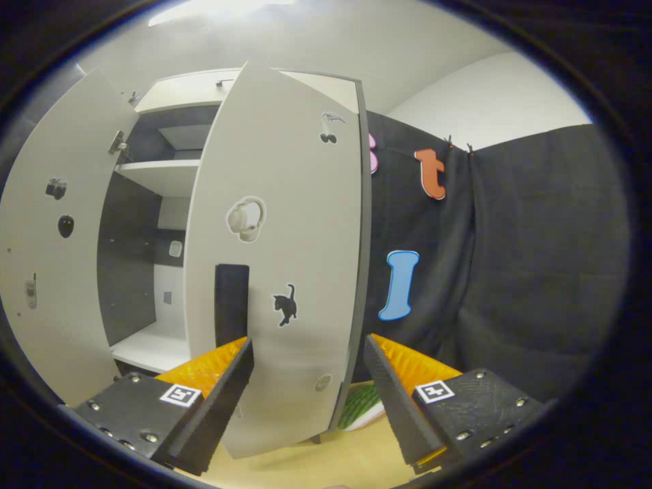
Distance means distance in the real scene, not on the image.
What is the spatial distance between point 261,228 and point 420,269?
2.648ft

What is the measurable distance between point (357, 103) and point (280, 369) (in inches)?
23.84

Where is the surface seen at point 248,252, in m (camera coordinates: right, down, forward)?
(-0.088, 0.011, 0.235)

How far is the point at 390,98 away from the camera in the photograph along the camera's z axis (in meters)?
1.745

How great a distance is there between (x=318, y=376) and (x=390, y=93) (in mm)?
2529

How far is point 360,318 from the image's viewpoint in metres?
0.366

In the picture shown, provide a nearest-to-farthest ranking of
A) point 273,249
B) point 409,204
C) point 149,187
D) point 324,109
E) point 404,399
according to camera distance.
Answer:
point 404,399, point 273,249, point 324,109, point 149,187, point 409,204

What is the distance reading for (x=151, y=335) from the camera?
15.76 inches

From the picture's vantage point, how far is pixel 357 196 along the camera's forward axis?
36.6cm

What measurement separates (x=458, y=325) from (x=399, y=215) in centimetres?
75.9

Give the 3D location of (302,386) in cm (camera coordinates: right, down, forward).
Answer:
(-3.3, 27.0, 29.1)

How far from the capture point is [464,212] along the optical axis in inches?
38.02

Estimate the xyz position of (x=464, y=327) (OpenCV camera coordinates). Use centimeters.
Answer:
(75.3, 49.1, 91.9)

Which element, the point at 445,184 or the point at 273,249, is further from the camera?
the point at 445,184

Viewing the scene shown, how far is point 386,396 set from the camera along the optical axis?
0.087 meters

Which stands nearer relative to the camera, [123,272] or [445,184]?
[123,272]

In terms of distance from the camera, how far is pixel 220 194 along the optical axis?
21.0cm

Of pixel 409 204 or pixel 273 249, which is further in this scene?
pixel 409 204

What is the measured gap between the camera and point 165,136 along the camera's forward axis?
16.64 inches

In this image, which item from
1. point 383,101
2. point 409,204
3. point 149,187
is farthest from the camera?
point 383,101

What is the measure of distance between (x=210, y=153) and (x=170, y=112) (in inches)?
13.76

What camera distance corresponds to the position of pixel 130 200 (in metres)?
0.347

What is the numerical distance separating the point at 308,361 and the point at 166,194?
0.605 meters
